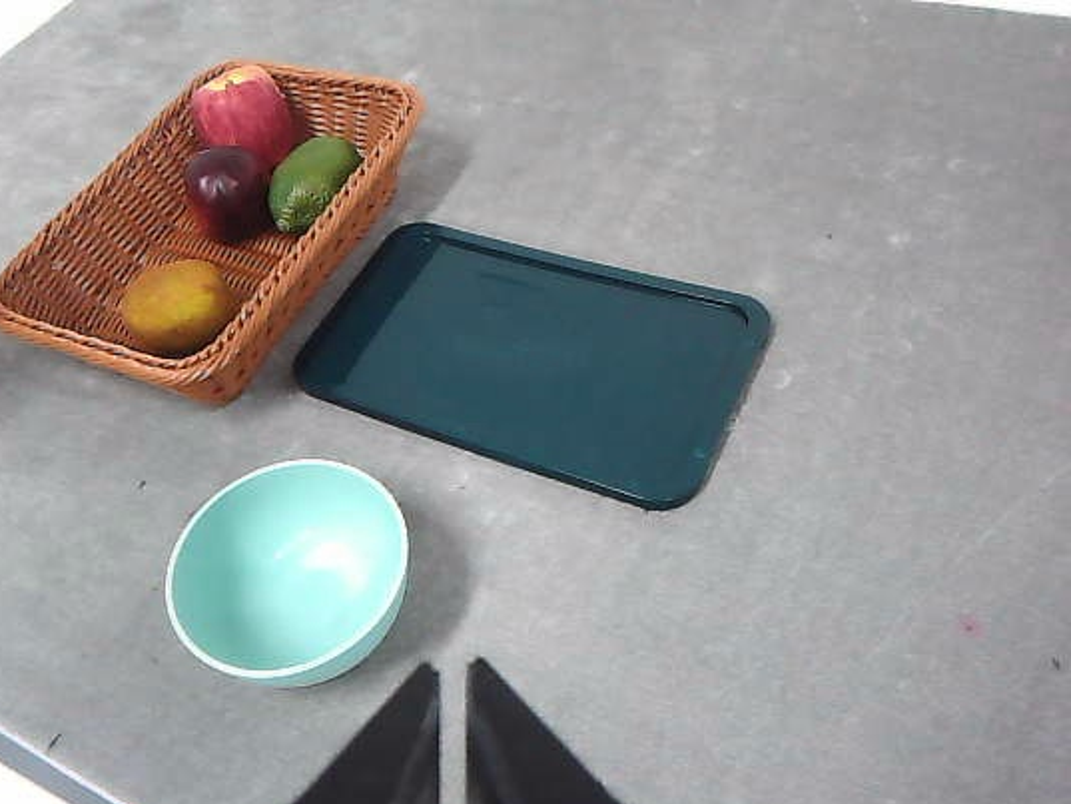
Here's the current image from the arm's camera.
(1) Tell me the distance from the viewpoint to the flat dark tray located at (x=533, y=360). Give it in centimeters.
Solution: Maybe 56 centimeters.
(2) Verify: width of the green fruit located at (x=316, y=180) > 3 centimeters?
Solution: Yes.
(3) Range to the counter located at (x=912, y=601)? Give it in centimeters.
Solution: Roughly 43 centimeters from the viewpoint.
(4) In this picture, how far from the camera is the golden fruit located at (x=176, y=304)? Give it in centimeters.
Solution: Close to 56 centimeters.
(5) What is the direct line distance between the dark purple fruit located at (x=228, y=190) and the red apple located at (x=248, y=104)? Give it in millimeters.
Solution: 75 millimeters
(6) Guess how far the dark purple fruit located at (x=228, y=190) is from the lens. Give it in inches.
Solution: Close to 24 inches.
